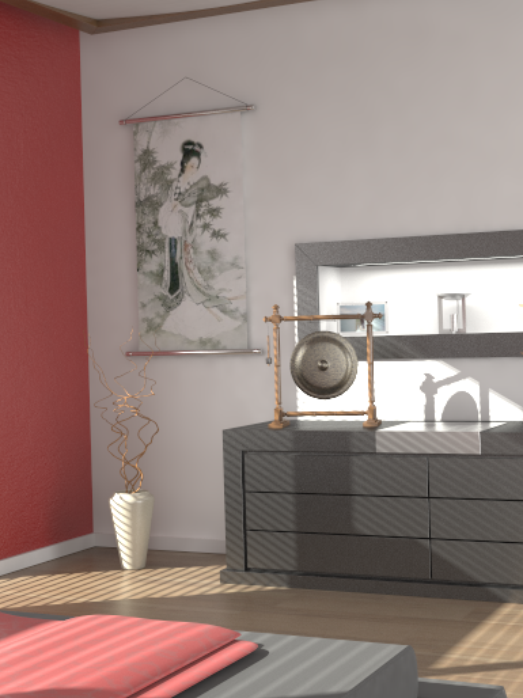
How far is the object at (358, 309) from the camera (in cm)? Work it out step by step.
Endpoints: (340, 322), (386, 322)
True size ~ 20.3 cm
Size in pixels = 386 - 340 = 46 px
Focal length ~ 1200 px
Depth = focal length * true size / size in pixels = 1200 * 20.3 / 46 = 529.6 cm
